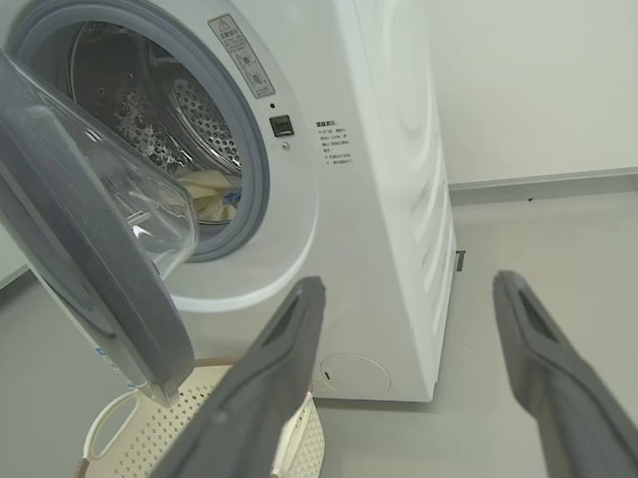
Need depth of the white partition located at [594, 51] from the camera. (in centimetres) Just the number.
80.3
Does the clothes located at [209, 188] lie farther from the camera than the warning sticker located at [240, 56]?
Yes.
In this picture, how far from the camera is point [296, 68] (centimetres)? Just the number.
40.3
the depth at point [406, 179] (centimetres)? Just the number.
54.5
